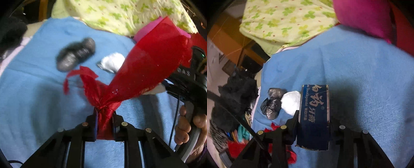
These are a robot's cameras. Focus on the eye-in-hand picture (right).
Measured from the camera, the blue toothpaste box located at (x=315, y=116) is 9.3 centimetres away.
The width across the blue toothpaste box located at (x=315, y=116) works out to 3.9 centimetres.
